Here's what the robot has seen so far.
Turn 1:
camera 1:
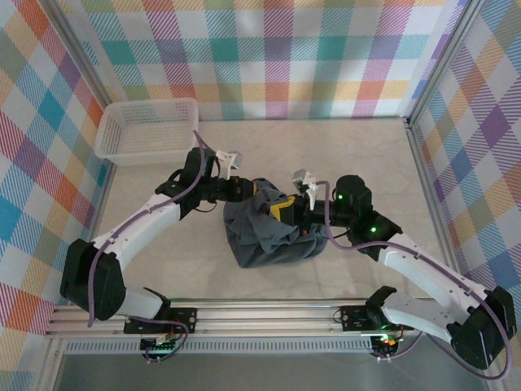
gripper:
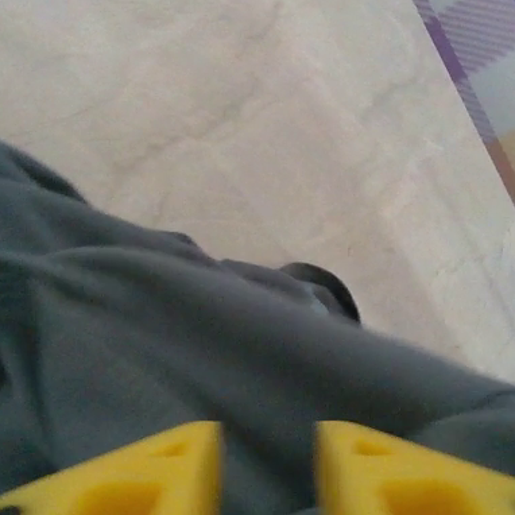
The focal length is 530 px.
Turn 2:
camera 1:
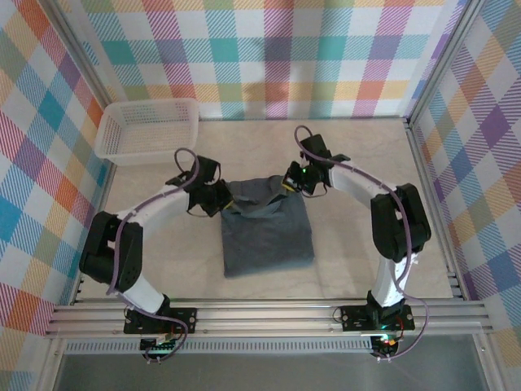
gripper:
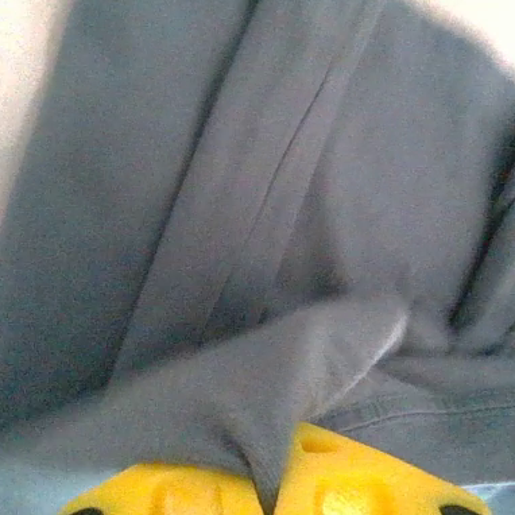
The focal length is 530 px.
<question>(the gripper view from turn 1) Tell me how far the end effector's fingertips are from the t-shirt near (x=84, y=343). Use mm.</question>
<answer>The gap is 106 mm.</answer>
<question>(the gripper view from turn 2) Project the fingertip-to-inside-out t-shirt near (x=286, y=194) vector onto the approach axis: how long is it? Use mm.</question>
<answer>About 88 mm.</answer>
